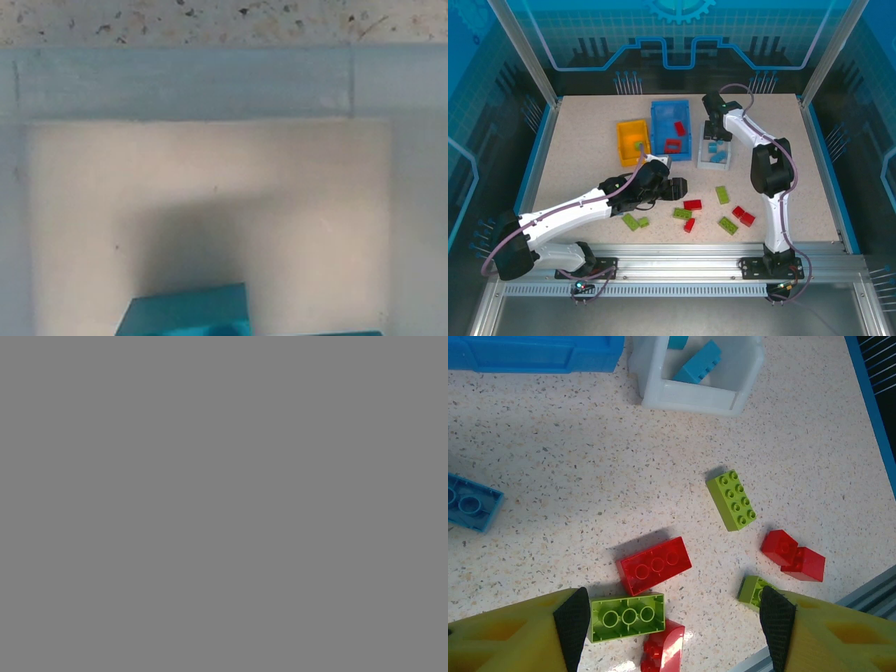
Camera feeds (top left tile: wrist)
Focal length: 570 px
In three-dimensional space, how far apart are the spot at column 222, row 297 and the white bin at column 199, row 84?
83 mm
What's the distance between the spot at column 123, row 281 and the spot at column 20, row 161?
43 mm
How much distance separates the camera from the white bin at column 199, row 84?
77 mm
How far is it from the spot at column 19, row 200 over to the spot at column 206, row 283?
56 mm
What's the depth of the spot at column 206, row 283 in this frame?
156 mm
